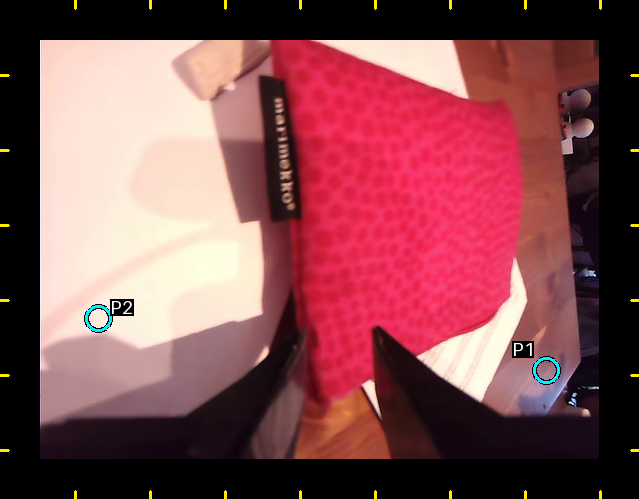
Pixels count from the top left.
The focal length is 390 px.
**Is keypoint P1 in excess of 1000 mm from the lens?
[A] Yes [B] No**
[B]

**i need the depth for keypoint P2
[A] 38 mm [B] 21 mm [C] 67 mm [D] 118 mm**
[D]

